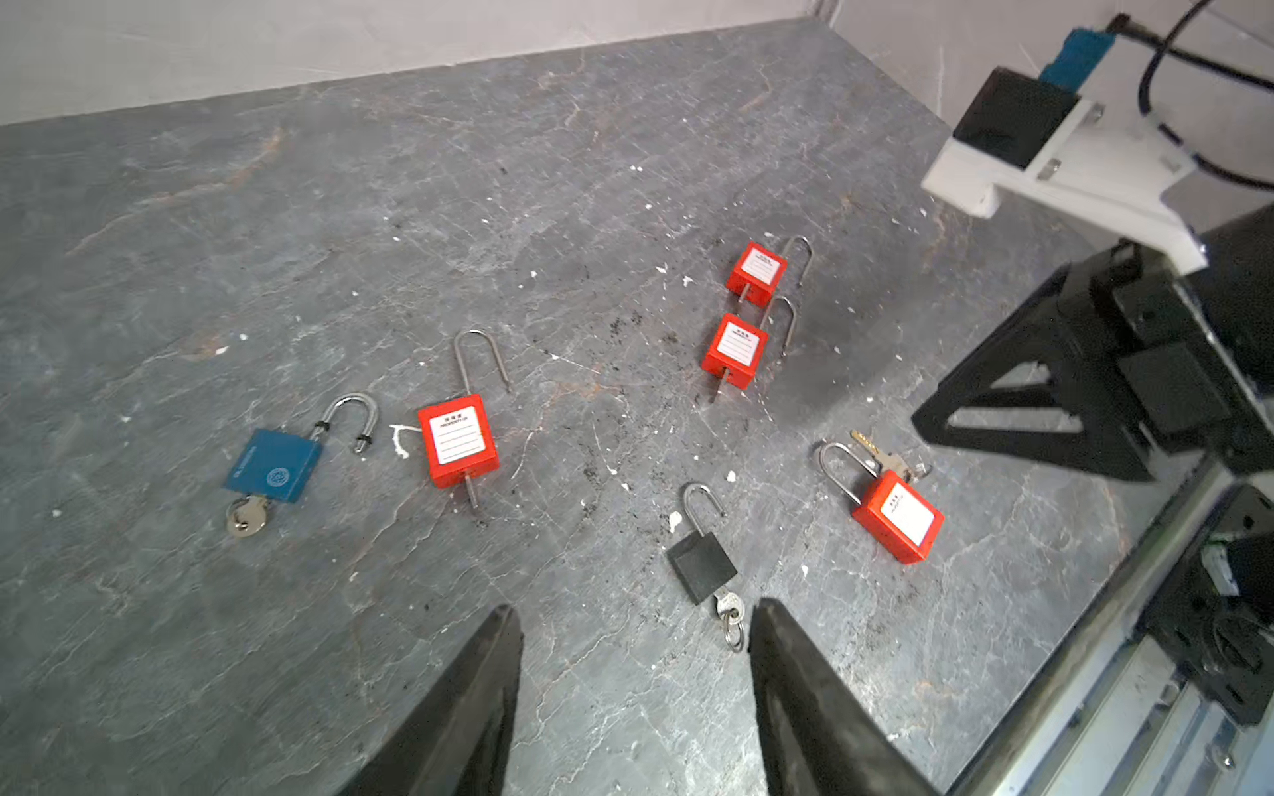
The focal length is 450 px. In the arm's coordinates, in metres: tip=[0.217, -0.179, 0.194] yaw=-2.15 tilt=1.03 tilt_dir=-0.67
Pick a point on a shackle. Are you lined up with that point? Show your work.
Shackle: at (365, 399)
Spot straight below the gripper: (583, 663)
Offset right in the image: about -0.150 m
Offset up in the image: about 0.140 m
Image right, in the arm's axes = (cos(yaw), sin(yaw)) = (cos(-2.15), sin(-2.15)) = (-0.547, -0.837)
Image up, in the arm's axes = (-sin(yaw), cos(yaw)) = (0.837, -0.547)
Move = offset right * image right + offset up * image up = -0.150 * (-0.547, -0.837) + 0.140 * (0.837, -0.547) = (0.199, 0.049) m
New position = tip + move = (0.217, -0.179) + (0.199, 0.049) = (0.416, -0.130) m
Distance to move = sqrt(0.199^2 + 0.049^2) = 0.205 m
Lined up (within 0.02 m)? 0.205 >= 0.02, so no
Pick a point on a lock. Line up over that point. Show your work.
Lock: at (900, 518)
Spot straight below the gripper: (583, 663)
Offset right in the image: about 0.206 m
Offset up in the image: about 0.075 m
Image right, in the arm's axes = (cos(yaw), sin(yaw)) = (cos(-2.15), sin(-2.15)) = (-0.547, -0.837)
Image up, in the arm's axes = (-sin(yaw), cos(yaw)) = (0.837, -0.547)
Move = offset right * image right + offset up * image up = 0.206 * (-0.547, -0.837) + 0.075 * (0.837, -0.547) = (-0.050, -0.213) m
New position = tip + move = (0.217, -0.179) + (-0.050, -0.213) = (0.167, -0.392) m
Distance to move = sqrt((-0.050)^2 + (-0.213)^2) = 0.219 m
Already lined up (within 0.02 m)? 0.219 >= 0.02, so no
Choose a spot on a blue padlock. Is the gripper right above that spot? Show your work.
Blue padlock: at (276, 462)
Spot straight below the gripper: (583, 663)
Offset right in the image: about -0.184 m
Offset up in the image: about 0.095 m
Image right, in the arm's axes = (cos(yaw), sin(yaw)) = (cos(-2.15), sin(-2.15)) = (-0.547, -0.837)
Image up, in the arm's axes = (-sin(yaw), cos(yaw)) = (0.837, -0.547)
Move = offset right * image right + offset up * image up = -0.184 * (-0.547, -0.837) + 0.095 * (0.837, -0.547) = (0.180, 0.102) m
New position = tip + move = (0.217, -0.179) + (0.180, 0.102) = (0.397, -0.077) m
Distance to move = sqrt(0.180^2 + 0.102^2) = 0.207 m
Lined up (within 0.02 m)? 0.207 >= 0.02, so no
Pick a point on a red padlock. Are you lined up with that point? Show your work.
Red padlock: at (758, 269)
Spot straight below the gripper: (583, 663)
Offset right in the image: about 0.136 m
Offset up in the image: about 0.273 m
Image right, in the arm's axes = (cos(yaw), sin(yaw)) = (cos(-2.15), sin(-2.15)) = (-0.547, -0.837)
Image up, in the arm's axes = (-sin(yaw), cos(yaw)) = (0.837, -0.547)
Move = offset right * image right + offset up * image up = 0.136 * (-0.547, -0.837) + 0.273 * (0.837, -0.547) = (0.154, -0.263) m
New position = tip + move = (0.217, -0.179) + (0.154, -0.263) = (0.371, -0.442) m
Distance to move = sqrt(0.154^2 + (-0.263)^2) = 0.305 m
Lined up (within 0.02 m)? 0.305 >= 0.02, so no
